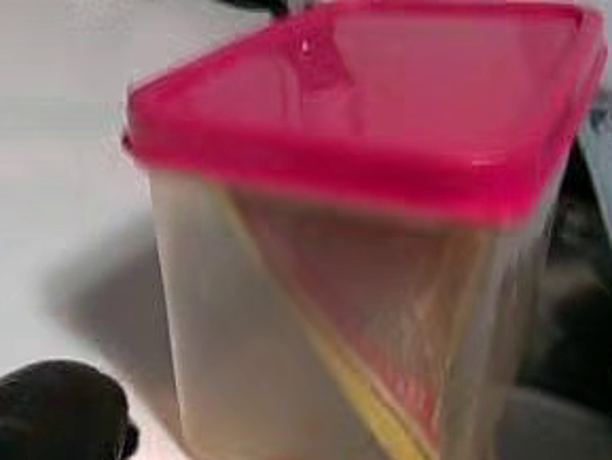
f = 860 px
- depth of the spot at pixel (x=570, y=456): 17.4 cm
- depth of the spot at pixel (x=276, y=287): 12.6 cm
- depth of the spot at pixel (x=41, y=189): 21.4 cm
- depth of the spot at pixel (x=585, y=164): 27.9 cm
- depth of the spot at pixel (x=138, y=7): 41.1 cm
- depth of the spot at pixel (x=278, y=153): 11.5 cm
